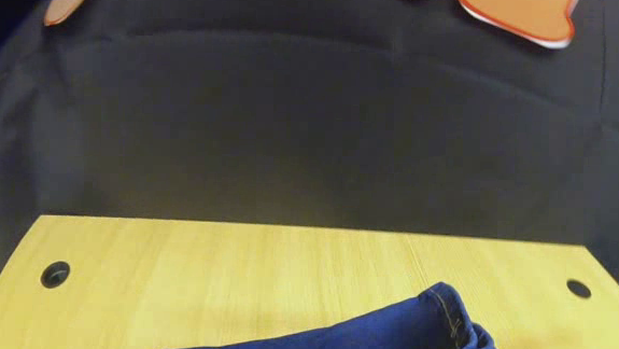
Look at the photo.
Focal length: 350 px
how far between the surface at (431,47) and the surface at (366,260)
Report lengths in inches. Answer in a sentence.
Measured point to point, the surface at (431,47) and the surface at (366,260) are 14.6 inches apart.

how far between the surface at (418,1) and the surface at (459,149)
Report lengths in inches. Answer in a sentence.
Measured point to point, the surface at (418,1) and the surface at (459,149) are 9.7 inches apart.

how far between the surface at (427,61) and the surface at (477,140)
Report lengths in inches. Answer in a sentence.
Measured point to point, the surface at (427,61) and the surface at (477,140) are 6.1 inches apart.

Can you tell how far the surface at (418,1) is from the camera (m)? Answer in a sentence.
The distance between the lens and the surface at (418,1) is 0.339 meters.

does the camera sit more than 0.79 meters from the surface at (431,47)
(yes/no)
No

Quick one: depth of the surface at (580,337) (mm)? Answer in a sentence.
The distance from the camera to the surface at (580,337) is 359 millimeters.

